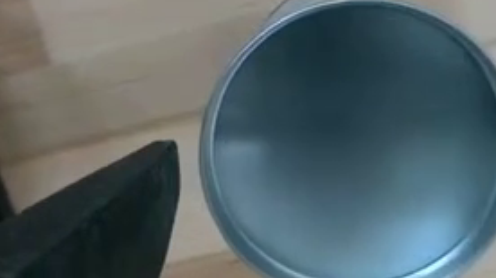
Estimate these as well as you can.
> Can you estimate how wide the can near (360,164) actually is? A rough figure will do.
~0.07m.
